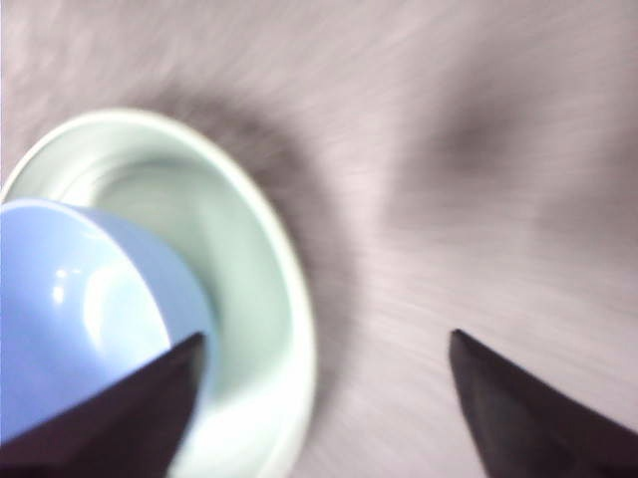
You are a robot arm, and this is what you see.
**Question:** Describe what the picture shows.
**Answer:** A blue cup sits in a round, pale green dish at the left, with two dark, blurry gripper fingers at the bottom edge.

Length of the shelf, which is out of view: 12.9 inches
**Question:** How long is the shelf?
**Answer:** The shelf is 12.9 inches long.

**Question:** how much do we shift the wrist sideways to center the fingers on the bowl at (60, 309)
Tell me briefly.
**Answer:** 14.1 cm to the left or so.

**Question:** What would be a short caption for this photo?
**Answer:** Blue cup on a pale green dish

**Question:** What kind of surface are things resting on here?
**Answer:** They are on a plain greyish-brown surface.

